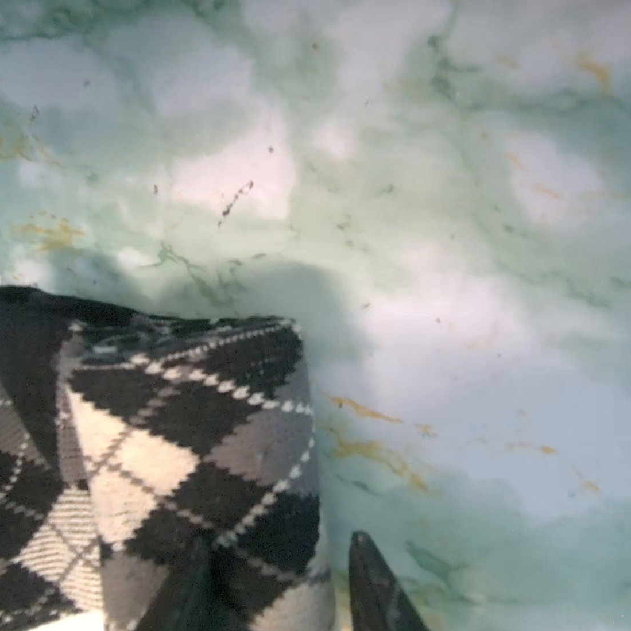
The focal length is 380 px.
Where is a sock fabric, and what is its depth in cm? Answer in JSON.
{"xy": [141, 443], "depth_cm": 8.6}
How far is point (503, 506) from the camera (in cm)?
9.7
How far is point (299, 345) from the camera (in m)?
0.086
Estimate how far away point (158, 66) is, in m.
0.114
